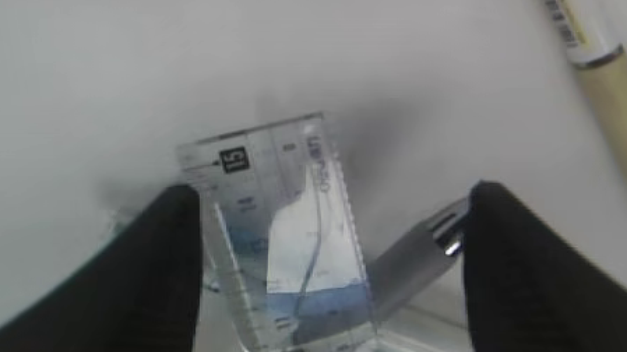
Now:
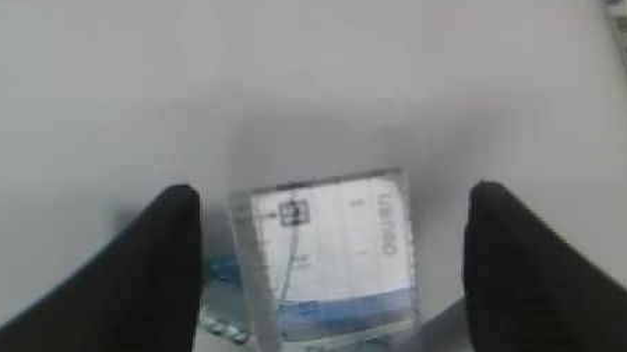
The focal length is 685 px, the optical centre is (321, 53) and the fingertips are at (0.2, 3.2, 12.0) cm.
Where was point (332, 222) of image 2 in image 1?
[269, 166]
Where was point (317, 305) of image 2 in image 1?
[266, 242]
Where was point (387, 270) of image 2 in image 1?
[324, 205]
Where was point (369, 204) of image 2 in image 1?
[300, 147]
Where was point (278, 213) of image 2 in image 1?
[220, 160]
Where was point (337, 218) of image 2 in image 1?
[273, 162]
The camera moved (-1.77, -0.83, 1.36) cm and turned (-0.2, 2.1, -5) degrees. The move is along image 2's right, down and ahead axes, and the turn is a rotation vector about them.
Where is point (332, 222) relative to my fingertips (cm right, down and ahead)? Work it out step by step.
In image 1: (269, 166)
Lens distortion: small
With the camera's turn undone = (269, 166) rotated by (0.2, -2.1, 5) degrees = (234, 158)
Parallax in x = 234 − 332 = -98 px
Pixels from centre = 234 − 321 = -87 px
Depth = (focal length × move right − pixels from centre × move ahead) ÷ parallax = (685 × (-1.77) − (-87) × 1.36) ÷ (-98) = (-1212.45 − (-118.32)) ÷ (-98) = -1094.13 ÷ (-98) = 11.2 cm
Right of the camera = (x − centre x) × depth ÷ focal length = (332 − 321) × 11.2 ÷ 685 = 0.2 cm
Down from the camera = (y − centre y) × depth ÷ focal length = (222 − 53) × 11.2 ÷ 685 = 2.8 cm
From the fingertips = (right, down, depth) − fingertips = (0.2, 2.8, 11.2) − (0.2, 3.2, 12.0) = (0.0, -0.4, -0.8) cm
Between the fingers? yes
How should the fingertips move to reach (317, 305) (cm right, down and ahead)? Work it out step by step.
In image 1: (266, 242)
Lens distortion: small
With the camera's turn undone = (266, 242) rotated by (0.2, -2.1, 5) degrees = (225, 234)
Parallax in x = 225 − 317 = -92 px
Pixels from centre = 225 − 321 = -96 px
Depth = (focal length × move right − pixels from centre × move ahead) ÷ parallax = (685 × (-1.77) − (-96) × 1.36) ÷ (-92) = (-1212.45 − (-130.56)) ÷ (-92) = -1081.89 ÷ (-92) = 11.8 cm
Right of the camera = (x − centre x) × depth ÷ focal length = (317 − 321) × 11.8 ÷ 685 = -0.1 cm
Down from the camera = (y − centre y) × depth ÷ focal length = (305 − 53) × 11.8 ÷ 685 = 4.3 cm
From the fingertips = (right, down, depth) − fingertips = (-0.1, 4.3, 11.8) − (0.2, 3.2, 12.0) = (-0.3, 1.1, -0.2) cm
Between the fingers? yes
